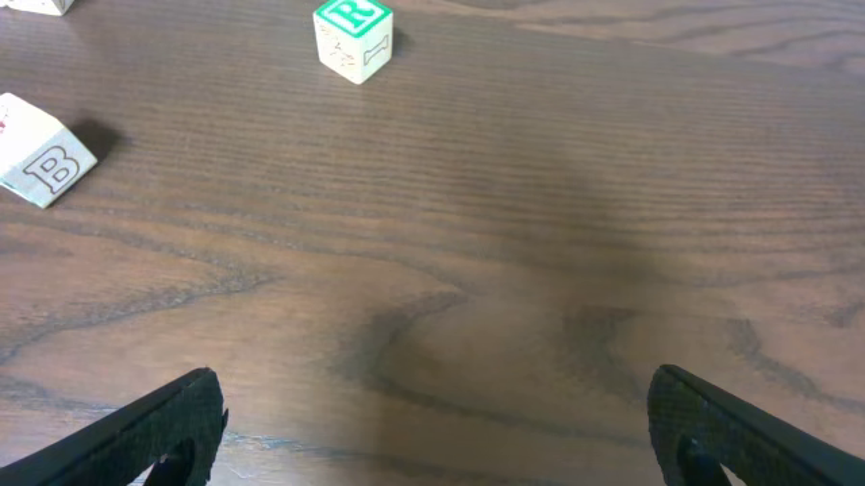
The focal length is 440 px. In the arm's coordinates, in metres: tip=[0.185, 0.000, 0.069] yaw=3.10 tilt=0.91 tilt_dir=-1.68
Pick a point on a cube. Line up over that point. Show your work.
Cube: pixel (353, 22)
Going straight down, the gripper lands at: (408, 430)
Offset right in the image: about -0.036 m
Offset up in the image: about 0.185 m
Image right, in the arm's axes = (cos(yaw), sin(yaw)) = (cos(3.10), sin(3.10)) = (-0.999, 0.042)
Image up, in the arm's axes = (-sin(yaw), cos(yaw)) = (-0.042, -0.999)
Move = offset right * image right + offset up * image up = -0.036 * (-0.999, 0.042) + 0.185 * (-0.042, -0.999) = (0.028, -0.186) m
Goal = tip + move = (0.185, 0.000) + (0.028, -0.186) = (0.213, -0.186) m
Length of the move = sqrt(0.028^2 + (-0.186)^2) = 0.188 m
Lined up before moving (within 0.02 m)? 0.188 >= 0.02, so no
